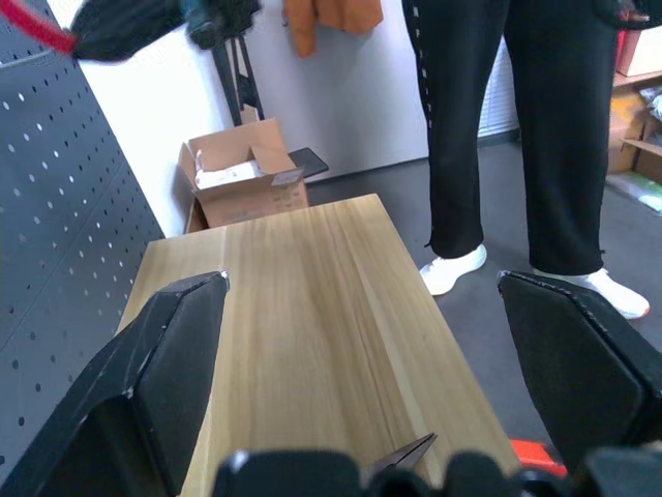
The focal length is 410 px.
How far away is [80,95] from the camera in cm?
43.4

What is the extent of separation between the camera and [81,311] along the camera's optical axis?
1.106 ft

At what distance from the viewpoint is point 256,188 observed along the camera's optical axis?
1153 mm

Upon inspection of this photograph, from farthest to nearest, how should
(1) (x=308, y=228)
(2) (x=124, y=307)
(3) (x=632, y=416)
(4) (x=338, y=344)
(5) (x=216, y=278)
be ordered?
(1) (x=308, y=228) → (2) (x=124, y=307) → (4) (x=338, y=344) → (5) (x=216, y=278) → (3) (x=632, y=416)

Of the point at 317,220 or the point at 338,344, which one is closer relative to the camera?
the point at 338,344

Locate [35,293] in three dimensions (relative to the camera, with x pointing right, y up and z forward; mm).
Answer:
(-212, -31, 290)

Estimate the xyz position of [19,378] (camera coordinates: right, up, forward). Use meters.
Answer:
(-0.198, -0.081, 0.256)

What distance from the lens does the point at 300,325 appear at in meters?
0.35

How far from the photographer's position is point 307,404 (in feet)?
0.95

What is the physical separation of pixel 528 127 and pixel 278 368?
89.0 cm

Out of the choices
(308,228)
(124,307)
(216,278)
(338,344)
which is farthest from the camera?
(308,228)

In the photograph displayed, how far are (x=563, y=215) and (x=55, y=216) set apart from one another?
3.436 ft

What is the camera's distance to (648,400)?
0.06m

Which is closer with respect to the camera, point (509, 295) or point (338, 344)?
point (509, 295)

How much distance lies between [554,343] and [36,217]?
0.36m

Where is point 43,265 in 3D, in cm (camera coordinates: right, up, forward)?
(-21.8, -1.1, 30.8)

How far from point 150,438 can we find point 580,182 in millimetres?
1093

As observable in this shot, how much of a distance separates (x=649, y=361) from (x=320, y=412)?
0.25m

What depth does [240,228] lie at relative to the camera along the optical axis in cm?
50.8

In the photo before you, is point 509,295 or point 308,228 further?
point 308,228

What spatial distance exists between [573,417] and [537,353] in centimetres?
1.6

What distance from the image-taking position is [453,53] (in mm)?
867

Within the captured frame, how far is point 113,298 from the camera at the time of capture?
0.39 m
